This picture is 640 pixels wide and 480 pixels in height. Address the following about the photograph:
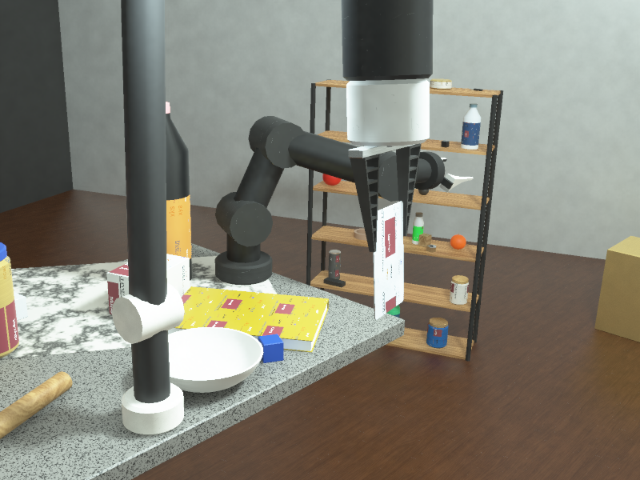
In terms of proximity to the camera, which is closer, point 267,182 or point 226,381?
point 226,381

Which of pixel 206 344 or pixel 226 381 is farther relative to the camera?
pixel 206 344

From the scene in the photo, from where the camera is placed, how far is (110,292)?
43.40 inches

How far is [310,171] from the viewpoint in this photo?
2.977m

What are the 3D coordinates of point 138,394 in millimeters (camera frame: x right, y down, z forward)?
(-206, 175, 805)

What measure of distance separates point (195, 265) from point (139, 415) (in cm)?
56.7

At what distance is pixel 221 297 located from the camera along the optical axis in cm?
114.8

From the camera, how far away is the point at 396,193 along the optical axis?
1178 millimetres

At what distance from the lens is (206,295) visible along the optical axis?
115.3cm

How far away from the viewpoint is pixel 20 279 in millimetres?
1244

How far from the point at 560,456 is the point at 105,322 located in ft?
5.865

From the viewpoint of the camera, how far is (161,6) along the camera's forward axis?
0.677 metres

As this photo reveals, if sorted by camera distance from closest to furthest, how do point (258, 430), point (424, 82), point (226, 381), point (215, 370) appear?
point (424, 82), point (226, 381), point (215, 370), point (258, 430)

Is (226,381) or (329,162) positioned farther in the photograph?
(329,162)

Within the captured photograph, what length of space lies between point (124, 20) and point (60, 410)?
46.6cm

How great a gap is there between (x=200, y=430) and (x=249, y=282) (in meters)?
0.437

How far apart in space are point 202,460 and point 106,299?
1.253m

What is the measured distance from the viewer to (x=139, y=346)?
0.784m

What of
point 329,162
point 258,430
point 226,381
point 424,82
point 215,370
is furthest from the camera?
point 258,430

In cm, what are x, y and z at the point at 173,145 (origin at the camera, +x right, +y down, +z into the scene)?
(-24.3, -15.7, 117.1)

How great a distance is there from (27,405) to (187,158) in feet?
1.696

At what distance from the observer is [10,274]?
3.155ft

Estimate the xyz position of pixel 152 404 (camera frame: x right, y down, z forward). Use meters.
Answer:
(-0.190, 0.186, 0.803)
